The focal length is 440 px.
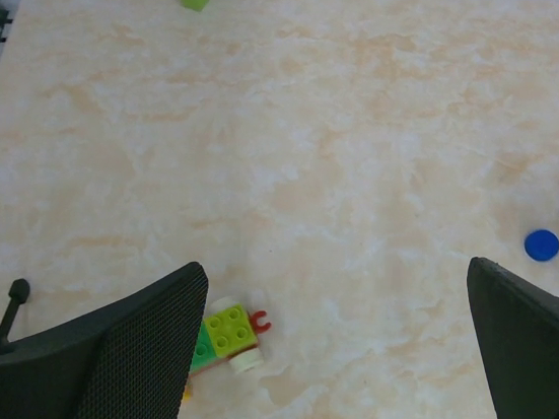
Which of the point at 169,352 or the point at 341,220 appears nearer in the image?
the point at 169,352

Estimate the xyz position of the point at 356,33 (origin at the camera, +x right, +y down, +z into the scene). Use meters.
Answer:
(0.094, -0.212, 0.521)

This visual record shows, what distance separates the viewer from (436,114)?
0.467 meters

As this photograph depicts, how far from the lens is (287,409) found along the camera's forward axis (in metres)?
0.363

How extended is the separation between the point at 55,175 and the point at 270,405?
0.312m

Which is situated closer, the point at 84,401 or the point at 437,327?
the point at 84,401

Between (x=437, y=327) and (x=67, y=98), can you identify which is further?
(x=67, y=98)

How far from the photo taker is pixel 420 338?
1.228ft

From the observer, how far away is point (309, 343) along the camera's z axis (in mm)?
382

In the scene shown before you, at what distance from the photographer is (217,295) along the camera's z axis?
1.336 feet

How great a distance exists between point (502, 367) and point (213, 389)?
0.308 metres

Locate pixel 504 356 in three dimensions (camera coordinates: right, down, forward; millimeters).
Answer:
(60, 39, 109)

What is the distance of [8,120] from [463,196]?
0.485m

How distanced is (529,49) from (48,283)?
1.891ft

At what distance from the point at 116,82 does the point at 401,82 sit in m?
0.320

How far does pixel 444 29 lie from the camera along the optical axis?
20.23 inches

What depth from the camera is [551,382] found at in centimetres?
8.6

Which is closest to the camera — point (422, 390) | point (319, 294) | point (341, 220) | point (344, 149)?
point (422, 390)

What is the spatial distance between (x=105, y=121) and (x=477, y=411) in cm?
46.2

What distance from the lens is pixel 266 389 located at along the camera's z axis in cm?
37.1

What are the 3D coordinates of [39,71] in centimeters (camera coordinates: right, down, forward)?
(-26.7, -15.5, 53.0)

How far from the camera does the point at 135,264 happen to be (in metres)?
0.427

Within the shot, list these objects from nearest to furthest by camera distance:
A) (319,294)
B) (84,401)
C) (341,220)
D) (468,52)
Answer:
(84,401), (319,294), (341,220), (468,52)
